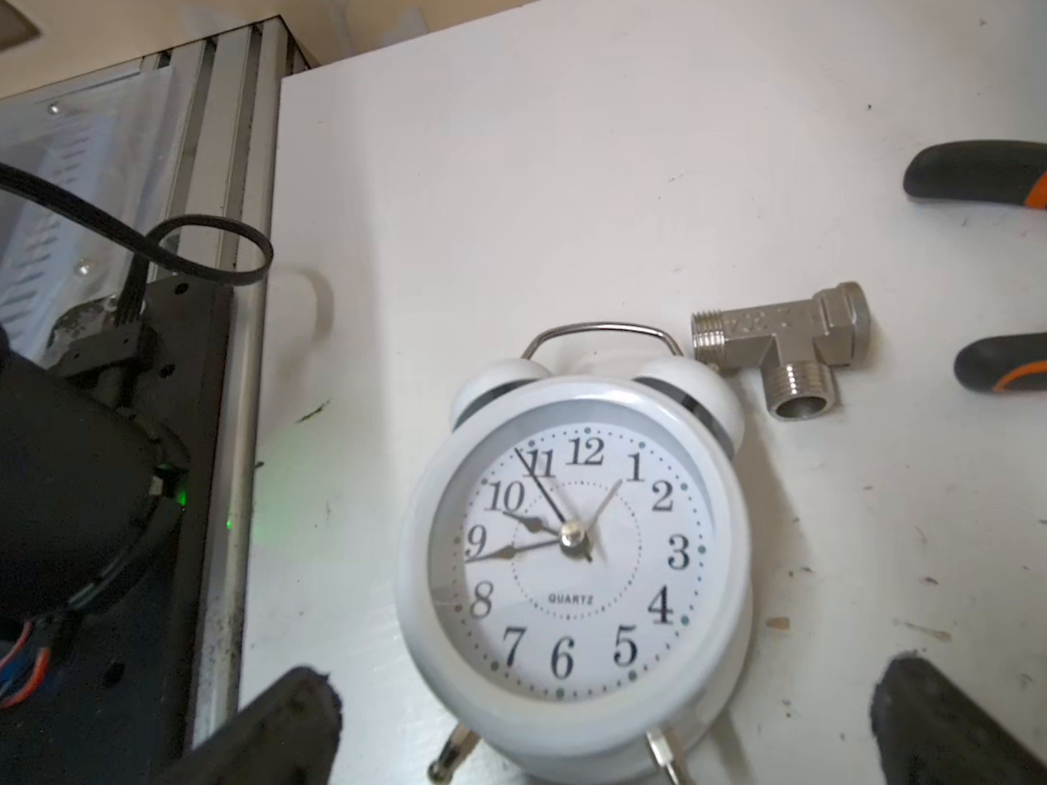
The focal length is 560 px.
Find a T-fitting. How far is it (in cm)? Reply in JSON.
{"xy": [775, 347], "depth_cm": 17.6}
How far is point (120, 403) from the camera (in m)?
0.197
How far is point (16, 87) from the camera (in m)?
0.358
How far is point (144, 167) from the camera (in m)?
0.289
